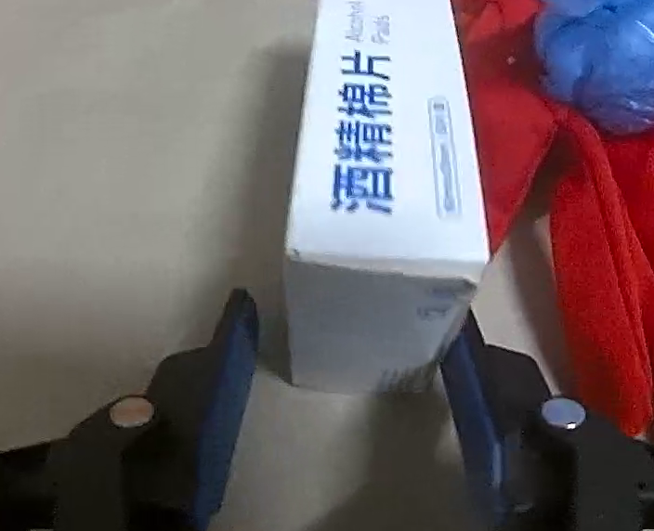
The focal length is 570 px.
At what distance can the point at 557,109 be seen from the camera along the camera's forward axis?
5.49 inches

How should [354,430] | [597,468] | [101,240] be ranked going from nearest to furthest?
1. [597,468]
2. [354,430]
3. [101,240]

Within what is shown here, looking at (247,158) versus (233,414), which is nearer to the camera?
(233,414)

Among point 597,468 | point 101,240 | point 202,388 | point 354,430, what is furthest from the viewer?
point 101,240

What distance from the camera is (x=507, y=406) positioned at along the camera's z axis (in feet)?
0.286

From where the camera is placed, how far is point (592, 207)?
0.128 m

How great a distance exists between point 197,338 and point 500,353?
71 millimetres

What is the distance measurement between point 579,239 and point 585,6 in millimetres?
57

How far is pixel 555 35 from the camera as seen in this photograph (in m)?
0.133

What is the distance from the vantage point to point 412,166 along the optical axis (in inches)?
3.58

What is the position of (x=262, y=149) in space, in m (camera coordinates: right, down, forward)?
(-0.019, -0.034, 0.167)

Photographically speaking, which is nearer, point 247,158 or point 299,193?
point 299,193

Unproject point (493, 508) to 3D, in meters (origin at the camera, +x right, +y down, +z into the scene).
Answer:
(0.023, 0.035, 0.073)

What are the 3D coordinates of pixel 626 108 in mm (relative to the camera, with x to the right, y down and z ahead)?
(77, -38, 128)

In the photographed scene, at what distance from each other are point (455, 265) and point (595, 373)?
0.196ft

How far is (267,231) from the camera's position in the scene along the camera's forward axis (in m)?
0.152

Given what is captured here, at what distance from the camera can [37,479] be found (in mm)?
74

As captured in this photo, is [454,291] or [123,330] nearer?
[454,291]

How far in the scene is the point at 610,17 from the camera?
120mm

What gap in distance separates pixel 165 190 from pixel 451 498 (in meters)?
0.111

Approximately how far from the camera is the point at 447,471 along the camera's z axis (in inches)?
4.70

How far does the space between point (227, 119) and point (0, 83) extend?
0.309 feet

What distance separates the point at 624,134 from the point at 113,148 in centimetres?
14.9
